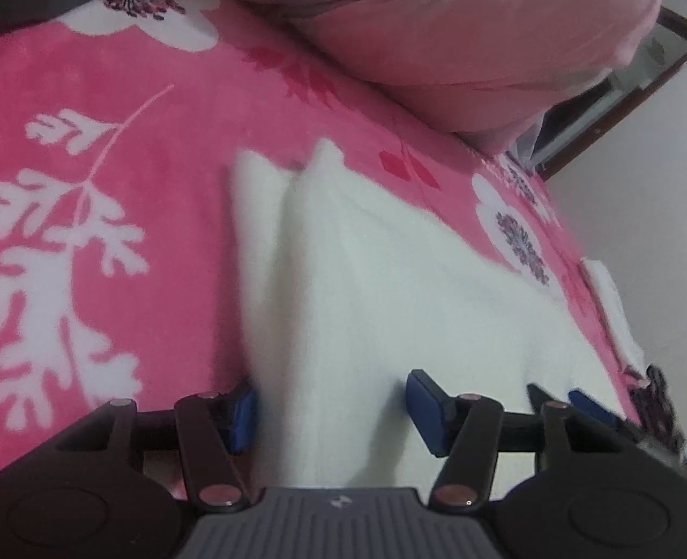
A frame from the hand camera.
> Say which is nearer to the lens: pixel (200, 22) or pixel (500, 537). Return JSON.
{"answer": "pixel (500, 537)"}
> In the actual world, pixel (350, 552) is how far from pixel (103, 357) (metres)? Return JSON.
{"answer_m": 0.105}
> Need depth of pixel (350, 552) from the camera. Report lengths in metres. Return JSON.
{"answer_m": 0.048}
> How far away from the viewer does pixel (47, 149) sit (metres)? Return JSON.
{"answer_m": 0.136}
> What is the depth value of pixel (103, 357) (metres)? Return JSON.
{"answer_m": 0.115}
